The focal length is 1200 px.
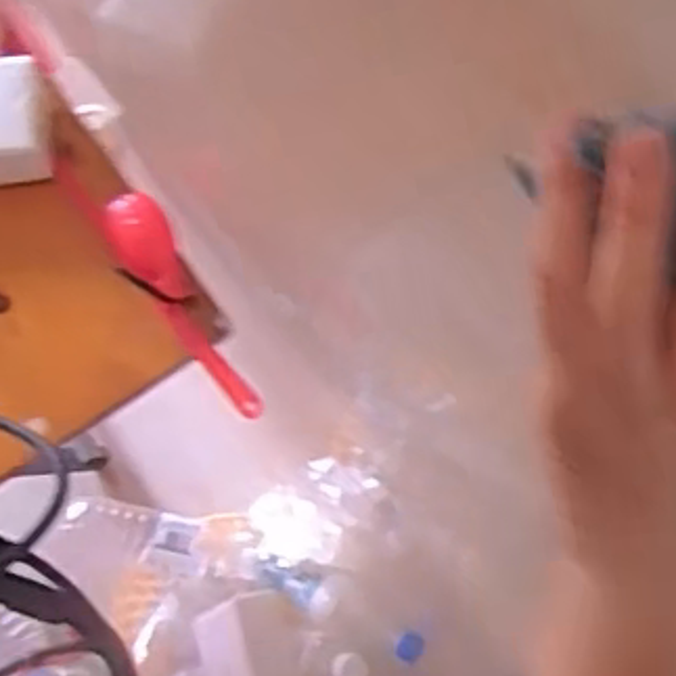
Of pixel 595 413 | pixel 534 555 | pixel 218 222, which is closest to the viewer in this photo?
pixel 595 413

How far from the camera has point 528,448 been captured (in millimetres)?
1303

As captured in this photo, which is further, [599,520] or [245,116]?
[245,116]

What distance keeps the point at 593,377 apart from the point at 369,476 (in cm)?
98.7

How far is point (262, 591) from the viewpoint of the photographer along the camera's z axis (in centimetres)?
128.6

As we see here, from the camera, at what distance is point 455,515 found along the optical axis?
1329 mm

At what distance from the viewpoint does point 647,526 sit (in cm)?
40.7

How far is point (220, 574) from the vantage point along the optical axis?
1309 mm

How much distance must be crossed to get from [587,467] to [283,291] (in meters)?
0.847

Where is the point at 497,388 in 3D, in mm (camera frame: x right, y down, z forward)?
(171, 54, 1283)

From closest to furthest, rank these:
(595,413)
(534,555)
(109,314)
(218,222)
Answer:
(595,413) < (109,314) < (218,222) < (534,555)

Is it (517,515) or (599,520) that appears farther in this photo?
(517,515)

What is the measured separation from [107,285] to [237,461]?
55.7 centimetres

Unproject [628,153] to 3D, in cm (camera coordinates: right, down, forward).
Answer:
(8.5, -5.4, 34.8)

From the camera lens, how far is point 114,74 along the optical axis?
104.8 cm

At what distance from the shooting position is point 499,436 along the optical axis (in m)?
1.309

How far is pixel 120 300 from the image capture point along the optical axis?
95.5 centimetres

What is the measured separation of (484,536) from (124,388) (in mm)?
520

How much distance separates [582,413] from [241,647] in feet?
3.192

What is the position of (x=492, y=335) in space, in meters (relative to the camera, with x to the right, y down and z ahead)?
(0.162, -0.002, 1.248)

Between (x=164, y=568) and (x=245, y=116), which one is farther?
(x=164, y=568)

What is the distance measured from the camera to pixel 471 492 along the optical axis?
4.355 feet
